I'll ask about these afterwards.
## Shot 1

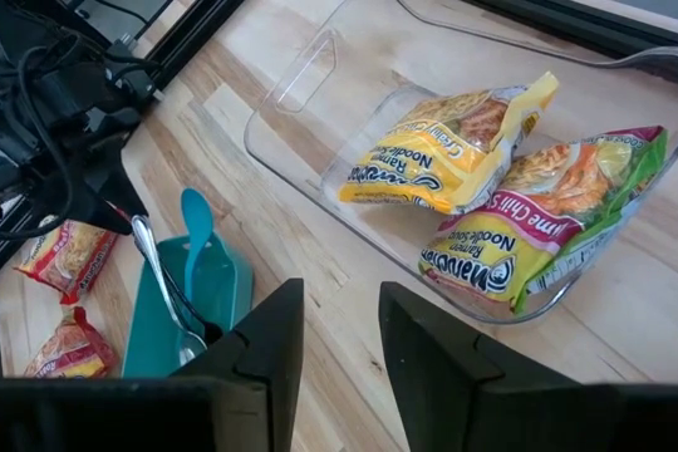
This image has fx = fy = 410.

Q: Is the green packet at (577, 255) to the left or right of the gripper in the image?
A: Right
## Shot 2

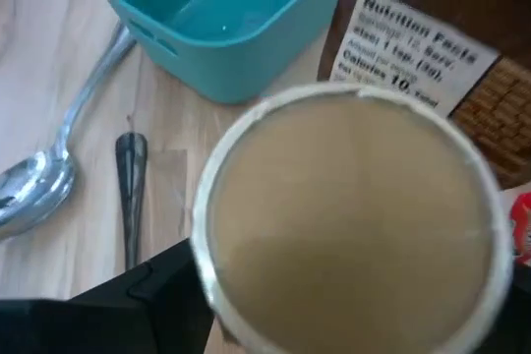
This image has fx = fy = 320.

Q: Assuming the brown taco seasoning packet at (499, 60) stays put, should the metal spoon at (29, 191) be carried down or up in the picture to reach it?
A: Up
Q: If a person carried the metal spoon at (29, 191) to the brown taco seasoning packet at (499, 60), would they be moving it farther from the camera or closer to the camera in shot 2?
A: Closer
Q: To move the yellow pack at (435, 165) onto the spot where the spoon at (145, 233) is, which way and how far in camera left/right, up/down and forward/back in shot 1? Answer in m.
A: Left: 0.240m, then down: 0.048m, then forward: 0.123m
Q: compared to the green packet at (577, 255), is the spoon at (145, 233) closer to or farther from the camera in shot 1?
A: Farther
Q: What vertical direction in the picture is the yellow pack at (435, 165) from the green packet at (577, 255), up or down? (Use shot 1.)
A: Up
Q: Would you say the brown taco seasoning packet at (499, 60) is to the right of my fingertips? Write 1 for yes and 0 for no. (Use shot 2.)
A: 1
